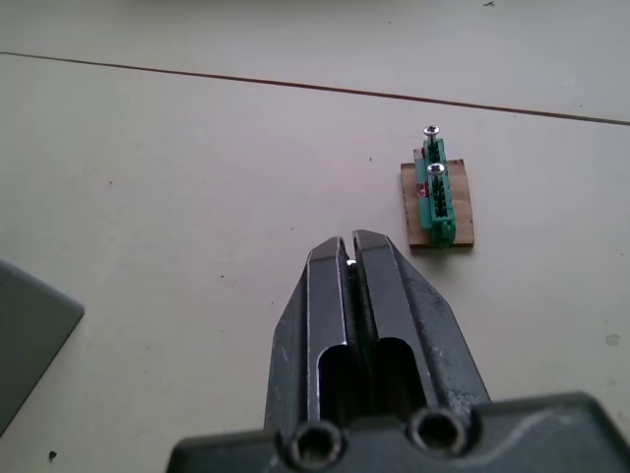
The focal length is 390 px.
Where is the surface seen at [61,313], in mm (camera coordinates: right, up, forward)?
(-114, -35, 171)

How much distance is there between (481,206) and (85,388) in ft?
0.60

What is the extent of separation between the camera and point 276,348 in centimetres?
6.7

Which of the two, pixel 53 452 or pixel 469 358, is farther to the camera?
pixel 53 452

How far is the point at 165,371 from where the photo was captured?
0.16 metres

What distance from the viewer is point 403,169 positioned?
0.17m

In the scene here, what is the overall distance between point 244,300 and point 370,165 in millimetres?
85

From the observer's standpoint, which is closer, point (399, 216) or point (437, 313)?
point (437, 313)

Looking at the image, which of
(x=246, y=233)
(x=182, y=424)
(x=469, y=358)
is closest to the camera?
(x=469, y=358)

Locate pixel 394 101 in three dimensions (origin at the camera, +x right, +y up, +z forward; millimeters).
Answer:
(41, 70, 199)

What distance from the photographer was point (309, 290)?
0.08 metres

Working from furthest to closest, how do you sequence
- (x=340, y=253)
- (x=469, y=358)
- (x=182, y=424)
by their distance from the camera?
(x=182, y=424)
(x=340, y=253)
(x=469, y=358)

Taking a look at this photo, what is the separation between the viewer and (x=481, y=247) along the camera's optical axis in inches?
6.00

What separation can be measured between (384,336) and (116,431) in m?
0.14

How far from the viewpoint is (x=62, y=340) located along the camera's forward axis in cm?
17.4

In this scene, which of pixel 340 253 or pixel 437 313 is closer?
pixel 437 313

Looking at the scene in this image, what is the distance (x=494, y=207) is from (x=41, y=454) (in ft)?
0.68

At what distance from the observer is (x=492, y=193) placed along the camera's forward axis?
0.534ft

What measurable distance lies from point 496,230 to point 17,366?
0.672 ft

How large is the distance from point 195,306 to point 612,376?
15.4 cm

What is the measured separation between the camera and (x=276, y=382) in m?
0.06

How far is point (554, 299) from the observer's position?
13.5cm

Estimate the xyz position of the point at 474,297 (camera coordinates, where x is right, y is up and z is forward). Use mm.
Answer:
(59, -23, 143)
